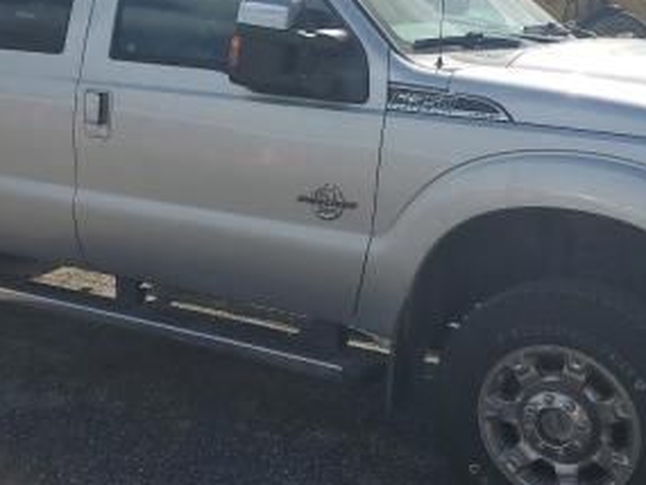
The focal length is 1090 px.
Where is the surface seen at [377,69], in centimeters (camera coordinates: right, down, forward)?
(19, -60, 375)

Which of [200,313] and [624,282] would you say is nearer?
[624,282]

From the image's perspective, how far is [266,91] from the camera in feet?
12.8

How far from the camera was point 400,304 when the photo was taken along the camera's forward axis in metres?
3.85

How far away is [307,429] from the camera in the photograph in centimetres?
447

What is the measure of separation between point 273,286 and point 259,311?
0.95 m

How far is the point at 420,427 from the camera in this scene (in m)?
4.57

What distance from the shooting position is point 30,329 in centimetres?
557

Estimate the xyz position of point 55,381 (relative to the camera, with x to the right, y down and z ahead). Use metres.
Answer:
(-1.20, 0.62, 4.84)

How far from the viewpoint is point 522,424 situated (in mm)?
3560

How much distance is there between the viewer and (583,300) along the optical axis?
3.39 meters

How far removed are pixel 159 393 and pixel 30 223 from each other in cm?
93

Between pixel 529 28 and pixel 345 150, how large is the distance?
1220 mm

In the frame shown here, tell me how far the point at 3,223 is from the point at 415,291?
6.58 ft

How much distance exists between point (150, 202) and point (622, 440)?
6.50ft

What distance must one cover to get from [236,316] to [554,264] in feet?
6.12

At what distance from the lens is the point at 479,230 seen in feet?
12.2

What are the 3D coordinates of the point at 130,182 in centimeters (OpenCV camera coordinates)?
(-78, -24, 434)

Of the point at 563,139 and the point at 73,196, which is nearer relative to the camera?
the point at 563,139

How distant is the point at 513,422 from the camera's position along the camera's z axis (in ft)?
11.8
